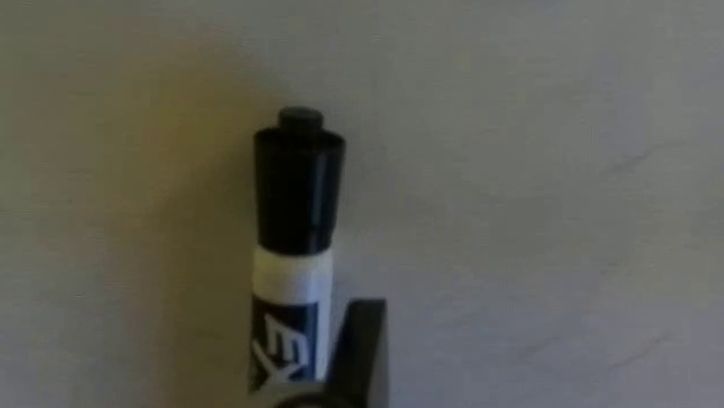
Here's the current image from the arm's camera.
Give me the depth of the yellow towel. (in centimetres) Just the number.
not in frame
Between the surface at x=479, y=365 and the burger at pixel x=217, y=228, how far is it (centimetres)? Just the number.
not in view
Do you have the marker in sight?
yes
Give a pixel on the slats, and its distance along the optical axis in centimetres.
not found
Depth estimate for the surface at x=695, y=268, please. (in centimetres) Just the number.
19.1
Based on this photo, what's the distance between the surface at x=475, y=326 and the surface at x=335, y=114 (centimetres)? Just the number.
6.0
